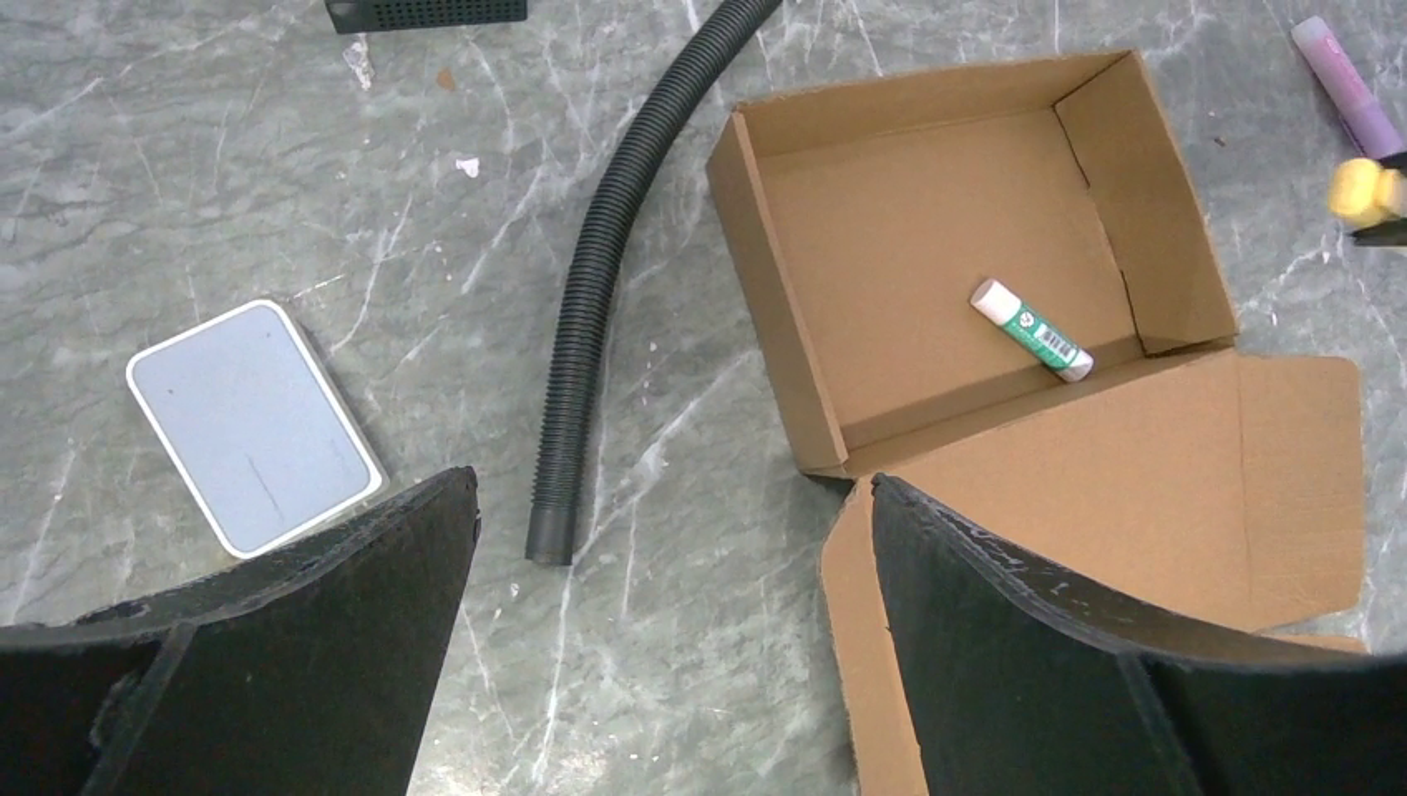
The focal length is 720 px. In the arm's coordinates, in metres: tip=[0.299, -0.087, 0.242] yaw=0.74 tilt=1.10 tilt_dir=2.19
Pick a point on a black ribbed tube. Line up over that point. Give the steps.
Black ribbed tube: at (705, 57)
Where the gripper would land: (583, 521)
Offset right in the picture ≈ 0.054 m
Offset up in the picture ≈ 0.254 m
Picture right, in the arm's axes = (cos(yaw), sin(yaw)) = (cos(0.74), sin(0.74)) = (0.738, 0.674)
Picture up, in the arm's axes = (-sin(yaw), cos(yaw)) = (-0.674, 0.738)
Move = offset right × picture right + offset up × picture up = 0.054 × (0.738, 0.674) + 0.254 × (-0.674, 0.738) = (-0.131, 0.224) m
Goal = tip + move = (0.299, -0.087) + (-0.131, 0.224) = (0.168, 0.137) m
Distance to move = √((-0.131)² + 0.224²) = 0.259 m
Lined up to begin with (within 0.02 m)? 0.259 ≥ 0.02, so no
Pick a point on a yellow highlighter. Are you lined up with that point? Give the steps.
Yellow highlighter: at (1364, 186)
Where the gripper would land: (583, 521)
Offset right in the picture ≈ 0.290 m
Offset up in the picture ≈ 0.134 m
Picture right, in the arm's axes = (cos(yaw), sin(yaw)) = (cos(0.74), sin(0.74)) = (0.738, 0.674)
Picture up, in the arm's axes = (-sin(yaw), cos(yaw)) = (-0.674, 0.738)
Move = offset right × picture right + offset up × picture up = 0.290 × (0.738, 0.674) + 0.134 × (-0.674, 0.738) = (0.124, 0.294) m
Goal = tip + move = (0.299, -0.087) + (0.124, 0.294) = (0.423, 0.207) m
Distance to move = √(0.124² + 0.294²) = 0.319 m
Lined up (within 0.02 m)? 0.319 ≥ 0.02, so no
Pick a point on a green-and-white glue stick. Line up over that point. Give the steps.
Green-and-white glue stick: at (999, 305)
Where the gripper would land: (583, 521)
Offset right in the picture ≈ 0.234 m
Offset up in the picture ≈ 0.129 m
Picture right, in the arm's axes = (cos(yaw), sin(yaw)) = (cos(0.74), sin(0.74)) = (0.738, 0.674)
Picture up, in the arm's axes = (-sin(yaw), cos(yaw)) = (-0.674, 0.738)
Move = offset right × picture right + offset up × picture up = 0.234 × (0.738, 0.674) + 0.129 × (-0.674, 0.738) = (0.086, 0.253) m
Goal = tip + move = (0.299, -0.087) + (0.086, 0.253) = (0.385, 0.166) m
Distance to move = √(0.086² + 0.253²) = 0.267 m
Lined up to begin with (within 0.02 m)? 0.267 ≥ 0.02, so no
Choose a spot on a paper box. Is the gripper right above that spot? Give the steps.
Paper box: at (916, 183)
Where the gripper would land: (583, 521)
Offset right in the picture ≈ 0.192 m
Offset up in the picture ≈ 0.208 m
Picture right, in the arm's axes = (cos(yaw), sin(yaw)) = (cos(0.74), sin(0.74)) = (0.738, 0.674)
Picture up, in the arm's axes = (-sin(yaw), cos(yaw)) = (-0.674, 0.738)
Move = offset right × picture right + offset up × picture up = 0.192 × (0.738, 0.674) + 0.208 × (-0.674, 0.738) = (0.002, 0.283) m
Goal = tip + move = (0.299, -0.087) + (0.002, 0.283) = (0.301, 0.196) m
Distance to move = √(0.002² + 0.283²) = 0.283 m
Lined up (within 0.02 m)? 0.283 ≥ 0.02, so no
